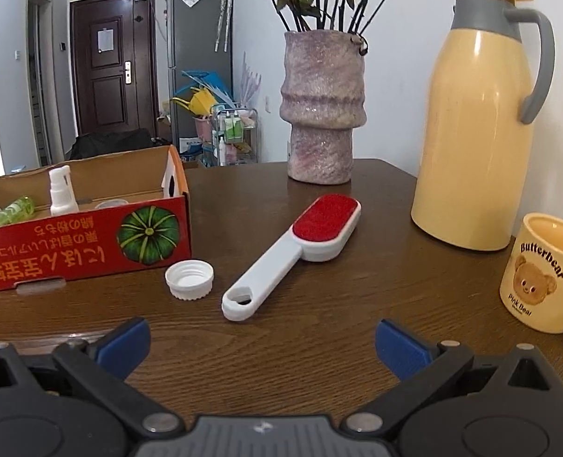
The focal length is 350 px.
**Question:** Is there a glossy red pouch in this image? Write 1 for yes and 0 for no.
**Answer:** 0

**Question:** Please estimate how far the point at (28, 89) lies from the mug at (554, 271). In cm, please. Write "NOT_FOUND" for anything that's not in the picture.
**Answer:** 381.6

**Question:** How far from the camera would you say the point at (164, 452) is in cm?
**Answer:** 4.5

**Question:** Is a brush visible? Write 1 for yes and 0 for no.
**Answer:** 1

